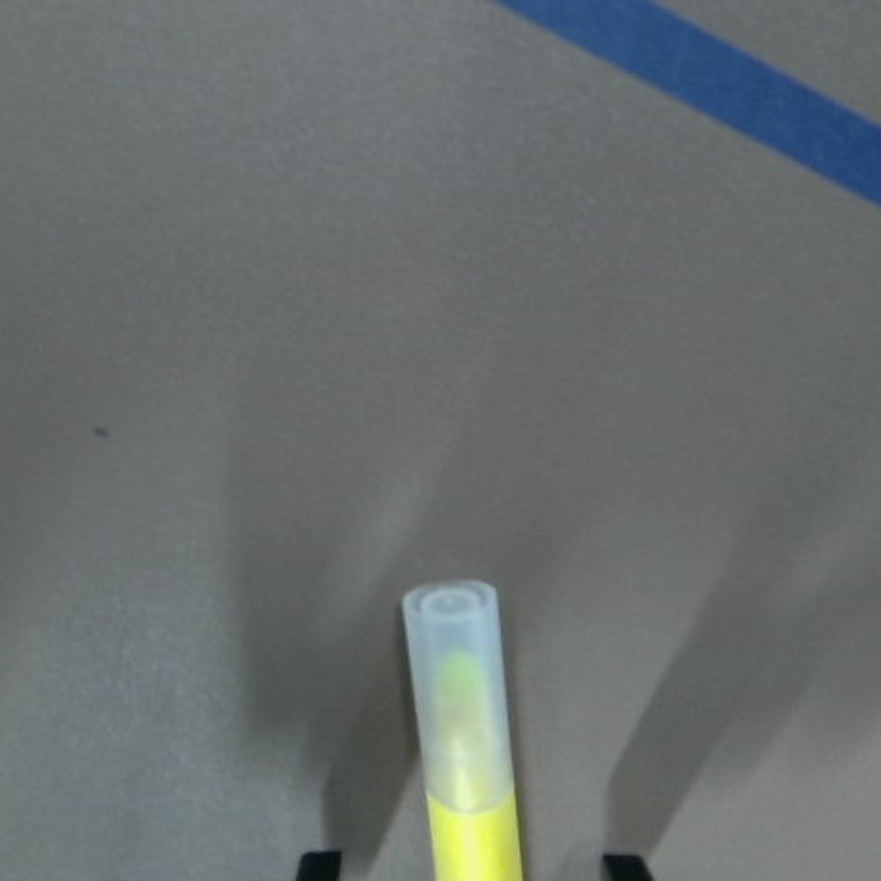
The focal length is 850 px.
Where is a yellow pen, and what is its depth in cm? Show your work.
Pixel: (454, 615)
Edges: (420, 736), (507, 729)
Span in pixels = √((507 - 420)² + (736 - 729)²) = 87 px
True span ≈ 1.5 cm
Distance from the camera = focal length × true span / span in pixels = 850 × 1.5 / 87 = 14.7 cm
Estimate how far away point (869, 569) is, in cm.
14.9
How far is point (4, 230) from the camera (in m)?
0.132
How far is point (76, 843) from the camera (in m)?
0.158
